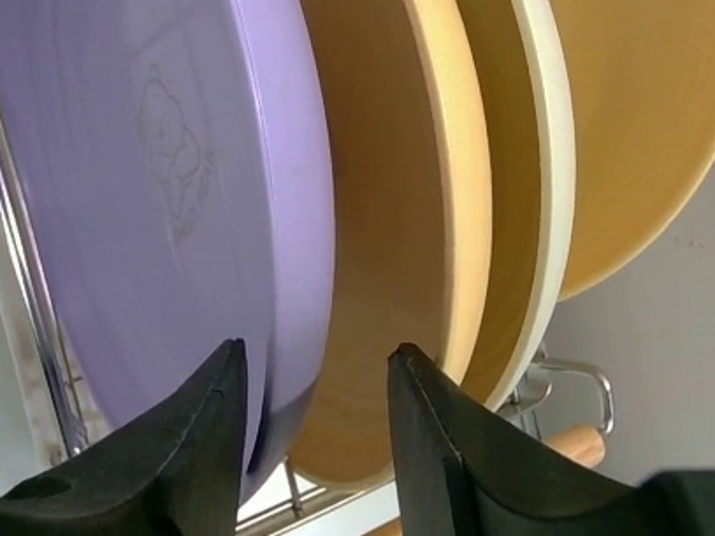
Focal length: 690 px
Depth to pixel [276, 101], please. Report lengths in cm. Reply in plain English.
Along the camera's viewing axis, pixel [276, 101] is 11.3 cm out.
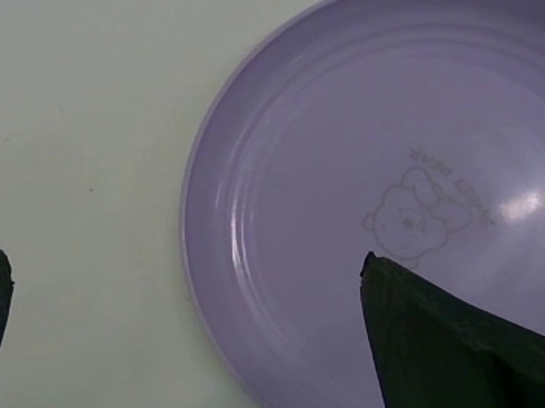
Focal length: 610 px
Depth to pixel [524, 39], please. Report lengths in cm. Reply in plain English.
Along the camera's viewing axis, pixel [524, 39] is 25.0 cm out.
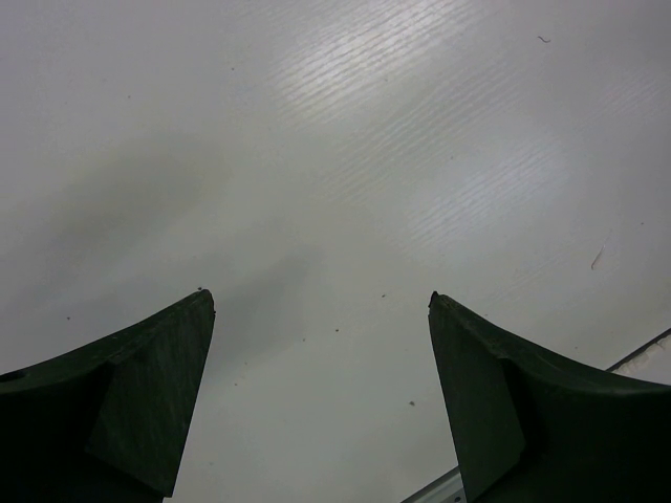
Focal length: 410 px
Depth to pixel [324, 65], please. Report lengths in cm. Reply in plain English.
Along the camera's viewing axis, pixel [324, 65] is 25.0 cm out.
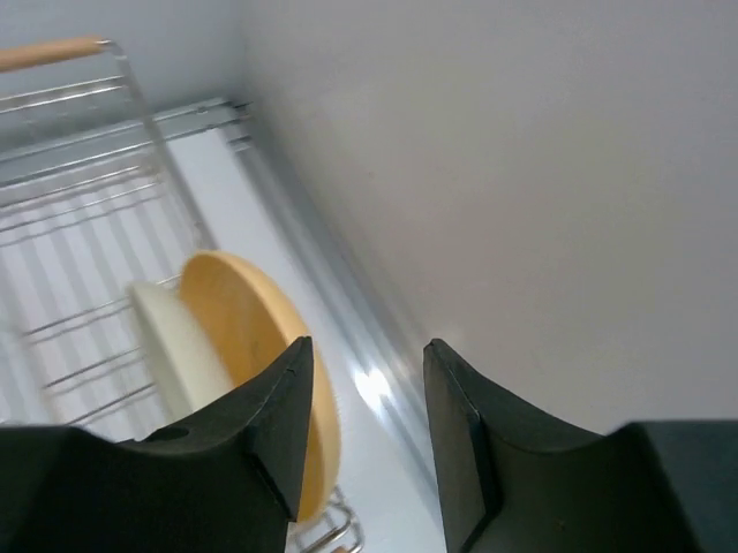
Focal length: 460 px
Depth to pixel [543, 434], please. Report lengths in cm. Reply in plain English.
Along the camera's viewing axis, pixel [543, 434] is 7.2 cm out.
